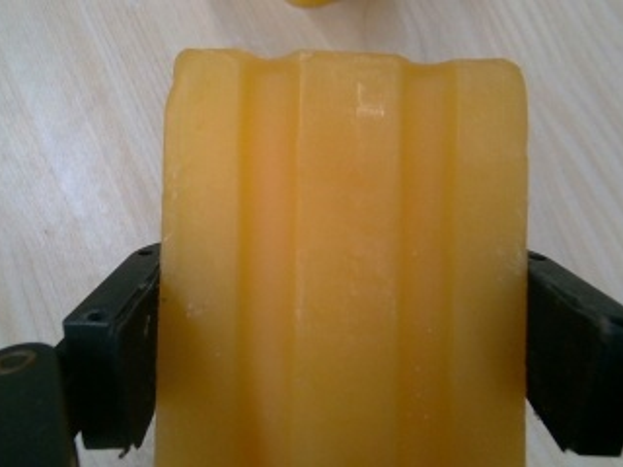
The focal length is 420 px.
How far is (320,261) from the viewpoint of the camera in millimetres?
75

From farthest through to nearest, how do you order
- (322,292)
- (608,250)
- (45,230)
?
(608,250), (45,230), (322,292)

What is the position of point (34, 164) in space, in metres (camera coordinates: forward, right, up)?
(0.153, -0.104, 0.026)

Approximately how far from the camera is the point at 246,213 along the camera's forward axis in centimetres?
7.6

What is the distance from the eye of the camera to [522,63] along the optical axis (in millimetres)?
177

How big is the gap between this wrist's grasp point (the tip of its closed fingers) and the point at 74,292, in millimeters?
99

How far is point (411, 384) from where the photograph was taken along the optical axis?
0.255 feet

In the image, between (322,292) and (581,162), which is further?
(581,162)

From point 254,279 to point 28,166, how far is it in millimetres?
127

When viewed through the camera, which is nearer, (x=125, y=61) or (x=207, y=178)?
(x=207, y=178)

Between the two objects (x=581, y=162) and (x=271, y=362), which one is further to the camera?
(x=581, y=162)

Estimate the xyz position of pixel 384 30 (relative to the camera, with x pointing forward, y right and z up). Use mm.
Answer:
(172, 29, 82)

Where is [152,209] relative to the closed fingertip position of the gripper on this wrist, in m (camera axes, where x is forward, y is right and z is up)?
(0.043, -0.063, 0.018)

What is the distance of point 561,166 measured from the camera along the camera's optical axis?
17.5 cm

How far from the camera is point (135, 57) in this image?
16.1cm

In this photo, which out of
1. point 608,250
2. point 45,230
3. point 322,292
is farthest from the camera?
point 608,250

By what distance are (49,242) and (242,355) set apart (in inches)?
4.49

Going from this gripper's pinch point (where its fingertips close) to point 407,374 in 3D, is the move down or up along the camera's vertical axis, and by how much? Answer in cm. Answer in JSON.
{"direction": "down", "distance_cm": 1.7}

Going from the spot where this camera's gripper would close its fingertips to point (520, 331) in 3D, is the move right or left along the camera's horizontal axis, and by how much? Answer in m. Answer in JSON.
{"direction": "right", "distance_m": 0.036}

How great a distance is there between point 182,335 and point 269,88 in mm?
48

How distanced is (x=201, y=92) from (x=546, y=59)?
0.530ft

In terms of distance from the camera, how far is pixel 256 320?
0.08 meters

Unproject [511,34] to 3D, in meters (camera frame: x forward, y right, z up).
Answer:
(0.178, 0.082, 0.082)

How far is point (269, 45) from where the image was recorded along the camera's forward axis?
0.547 ft

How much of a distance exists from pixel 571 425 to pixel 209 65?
0.290 feet

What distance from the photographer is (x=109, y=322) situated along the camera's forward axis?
6.3 centimetres
